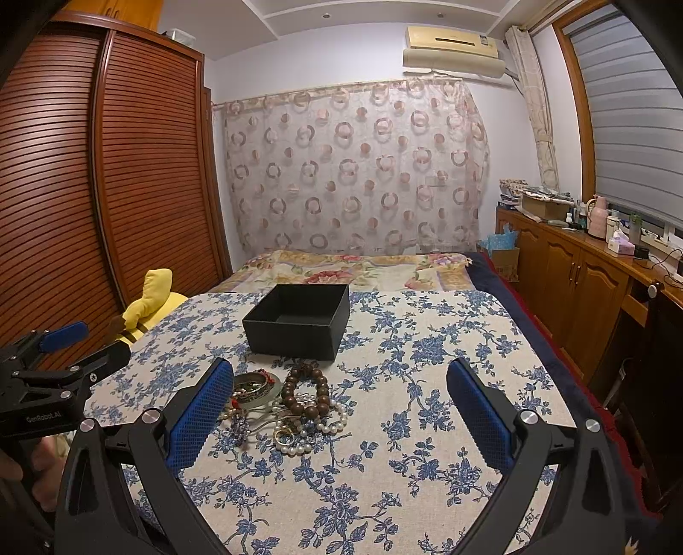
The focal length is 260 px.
In this image, the depth of point (384,167) is roughly 6.5 ft.
Point (451,454) lies at roughly 0.6 ft from the camera.
When point (383,277) and point (220,487) are compared by camera distance, the farther is point (383,277).
